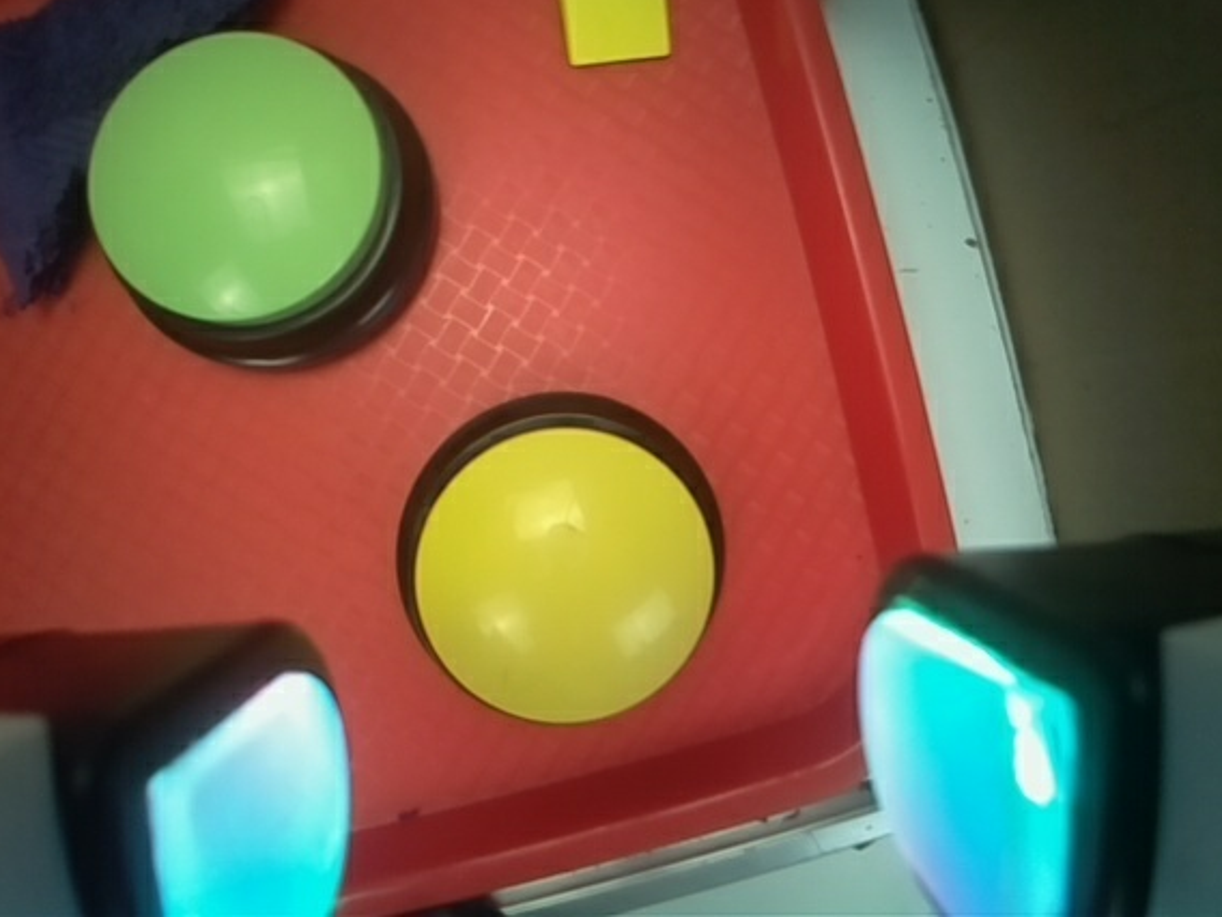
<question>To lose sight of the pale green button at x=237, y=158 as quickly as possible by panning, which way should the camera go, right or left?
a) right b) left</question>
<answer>a)</answer>
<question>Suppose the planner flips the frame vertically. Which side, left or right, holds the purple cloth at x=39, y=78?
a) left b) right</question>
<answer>a)</answer>
